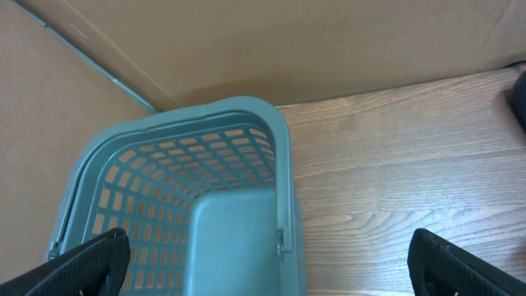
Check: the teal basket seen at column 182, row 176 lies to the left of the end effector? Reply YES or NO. YES
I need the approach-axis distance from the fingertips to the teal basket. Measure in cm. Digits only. 34.4
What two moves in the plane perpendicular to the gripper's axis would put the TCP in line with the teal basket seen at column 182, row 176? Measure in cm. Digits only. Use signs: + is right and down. (-14.9, 18.7)
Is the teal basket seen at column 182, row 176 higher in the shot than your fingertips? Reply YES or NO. YES
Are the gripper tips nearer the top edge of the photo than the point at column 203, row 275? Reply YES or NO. YES
